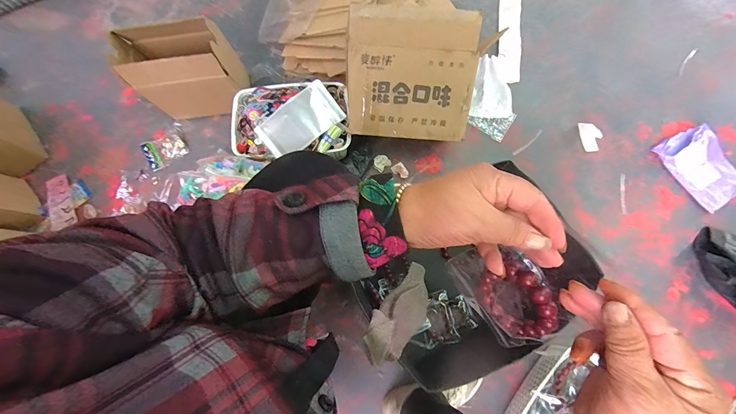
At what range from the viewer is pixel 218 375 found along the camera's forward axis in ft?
0.71

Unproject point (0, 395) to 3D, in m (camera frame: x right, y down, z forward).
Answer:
(-0.157, 0.081, 0.133)

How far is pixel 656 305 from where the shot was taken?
698 mm

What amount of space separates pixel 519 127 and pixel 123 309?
0.92m

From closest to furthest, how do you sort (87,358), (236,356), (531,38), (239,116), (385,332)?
(87,358) < (236,356) < (385,332) < (239,116) < (531,38)

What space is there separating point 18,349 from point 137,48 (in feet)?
2.62

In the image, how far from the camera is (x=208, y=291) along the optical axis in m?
0.26

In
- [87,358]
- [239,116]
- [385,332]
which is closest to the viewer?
[87,358]

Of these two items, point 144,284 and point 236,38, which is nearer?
point 144,284

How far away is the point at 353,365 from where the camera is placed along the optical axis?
2.376ft

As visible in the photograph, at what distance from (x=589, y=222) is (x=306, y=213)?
82.2cm

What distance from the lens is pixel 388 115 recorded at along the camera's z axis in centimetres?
71.1

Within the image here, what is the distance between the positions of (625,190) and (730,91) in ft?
1.43

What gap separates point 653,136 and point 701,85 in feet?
0.76

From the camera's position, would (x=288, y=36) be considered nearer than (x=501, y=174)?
No

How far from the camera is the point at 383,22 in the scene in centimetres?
64.0

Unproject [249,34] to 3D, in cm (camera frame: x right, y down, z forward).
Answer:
(-36.9, -53.8, 96.7)

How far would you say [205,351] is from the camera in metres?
0.23

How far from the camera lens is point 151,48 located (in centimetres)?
73.3

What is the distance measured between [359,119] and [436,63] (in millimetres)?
205

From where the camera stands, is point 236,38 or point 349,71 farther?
point 236,38

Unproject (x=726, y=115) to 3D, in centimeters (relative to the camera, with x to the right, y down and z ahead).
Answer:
(97.9, -24.9, 84.8)

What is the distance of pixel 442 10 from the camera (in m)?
0.63
